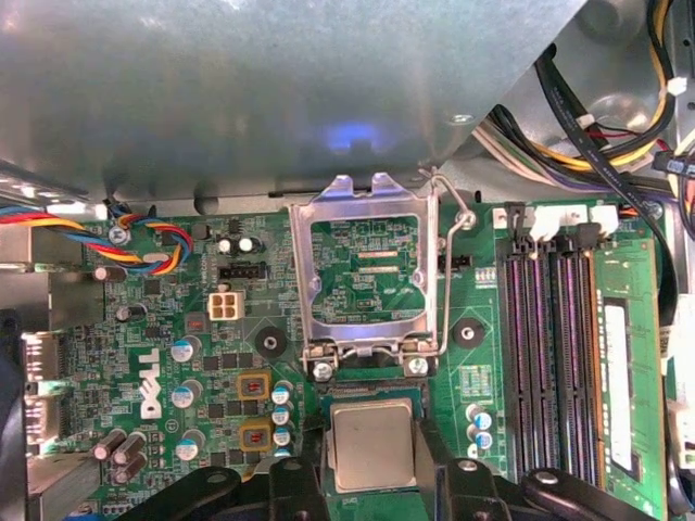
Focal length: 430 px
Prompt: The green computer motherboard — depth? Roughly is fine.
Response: 16cm.

